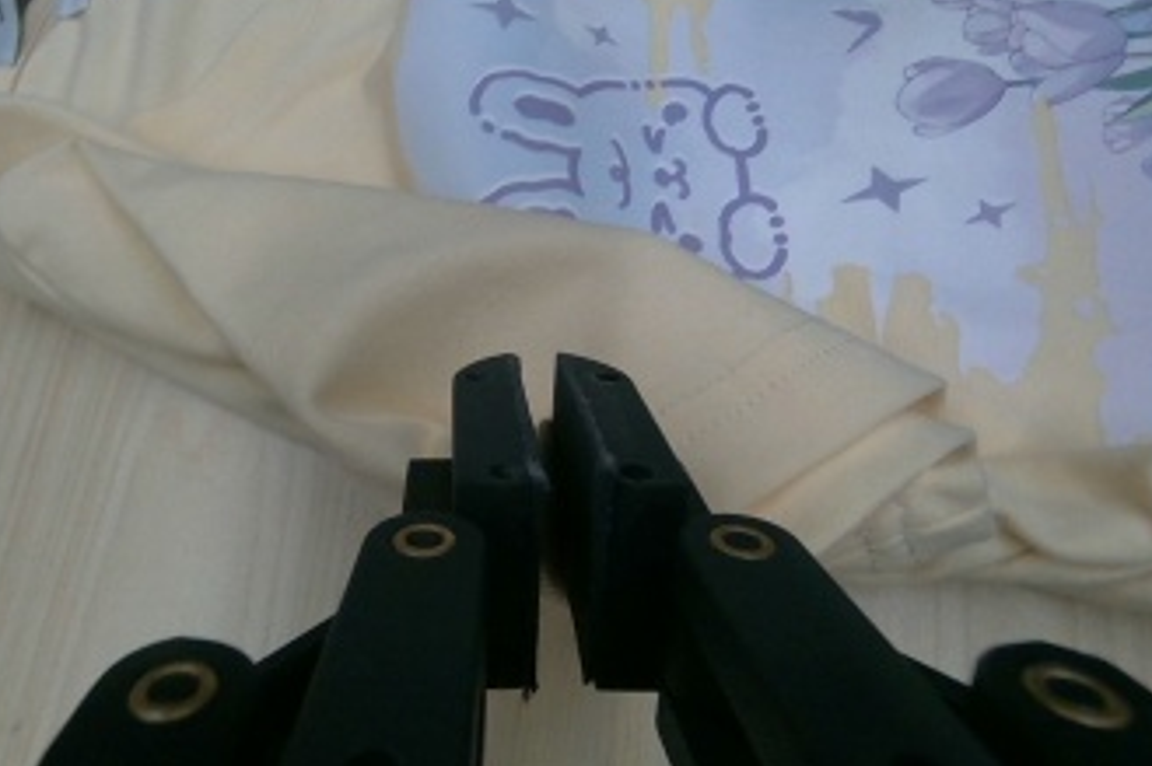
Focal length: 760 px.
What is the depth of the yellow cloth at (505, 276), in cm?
18.5
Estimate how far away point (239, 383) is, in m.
0.180
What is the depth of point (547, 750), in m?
0.153
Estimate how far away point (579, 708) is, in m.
0.154
